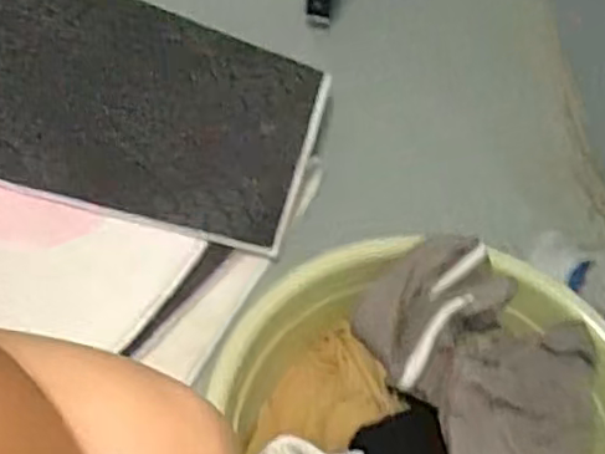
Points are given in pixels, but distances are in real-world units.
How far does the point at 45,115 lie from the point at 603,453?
2.273 feet

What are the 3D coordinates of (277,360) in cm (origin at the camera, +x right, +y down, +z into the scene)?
(-2.5, 13.2, 77.5)

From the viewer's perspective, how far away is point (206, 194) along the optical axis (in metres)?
0.90

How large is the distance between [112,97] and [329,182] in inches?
13.06

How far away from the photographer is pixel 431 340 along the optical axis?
652 millimetres

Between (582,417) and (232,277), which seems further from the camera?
(232,277)

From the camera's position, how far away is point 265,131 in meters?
0.90

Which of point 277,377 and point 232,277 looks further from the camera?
point 232,277

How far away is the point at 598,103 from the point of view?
0.99 meters

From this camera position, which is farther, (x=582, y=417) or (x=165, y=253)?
(x=165, y=253)

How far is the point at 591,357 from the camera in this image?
0.72 meters

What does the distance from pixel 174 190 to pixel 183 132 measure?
67mm

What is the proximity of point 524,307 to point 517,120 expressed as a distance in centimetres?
38.5

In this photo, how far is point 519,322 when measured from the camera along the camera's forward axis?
73.5 cm

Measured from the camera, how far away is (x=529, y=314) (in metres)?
0.74

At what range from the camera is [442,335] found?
674 millimetres

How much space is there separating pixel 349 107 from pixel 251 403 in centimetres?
50.6

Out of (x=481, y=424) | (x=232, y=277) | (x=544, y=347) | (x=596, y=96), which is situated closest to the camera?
(x=481, y=424)

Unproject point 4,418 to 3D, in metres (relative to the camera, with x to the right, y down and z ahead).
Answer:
(-0.108, 0.069, 0.275)

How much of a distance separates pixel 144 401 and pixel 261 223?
0.55 metres

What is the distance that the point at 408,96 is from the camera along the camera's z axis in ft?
3.66

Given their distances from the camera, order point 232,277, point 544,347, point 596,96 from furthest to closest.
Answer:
point 596,96
point 232,277
point 544,347

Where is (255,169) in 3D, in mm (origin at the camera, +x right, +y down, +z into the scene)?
(-54, -64, 903)
